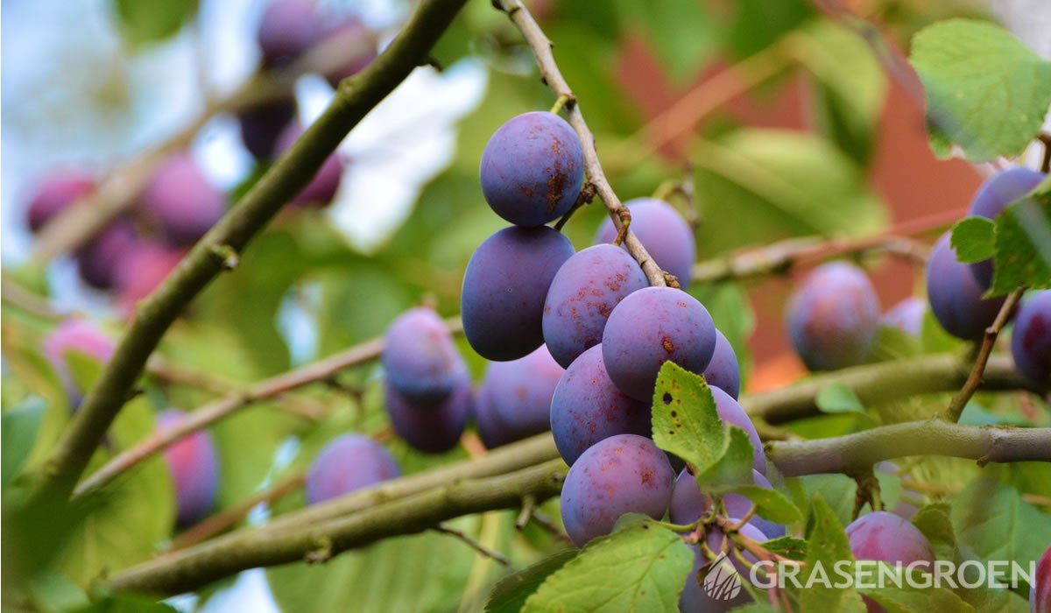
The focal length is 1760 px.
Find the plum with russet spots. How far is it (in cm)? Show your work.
Location: (511, 290)
Opposite edges: (484, 356), (535, 228)
Size in the image = √((535 − 484)² + (356 − 228)²) = 138 px
True size ≈ 4.1 cm
Depth = focal length × true size / size in the image = 1760 × 4.1 / 138 = 52.3 cm
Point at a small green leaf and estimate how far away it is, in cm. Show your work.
Location: (687, 418)
Opposite edges: (666, 362), (706, 469)
Size in the image = √((706 − 666)² + (469 − 362)²) = 114 px
True size ≈ 3.0 cm
Depth = focal length × true size / size in the image = 1760 × 3.0 / 114 = 46.3 cm
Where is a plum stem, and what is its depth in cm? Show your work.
Location: (983, 356)
Opposite edges: (950, 420), (1019, 287)
Size in the image = √((1019 − 950)² + (420 − 287)²) = 150 px
True size ≈ 4.4 cm
Depth = focal length × true size / size in the image = 1760 × 4.4 / 150 = 51.6 cm
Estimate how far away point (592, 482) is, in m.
0.47
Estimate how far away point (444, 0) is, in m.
0.52
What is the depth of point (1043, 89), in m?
0.54
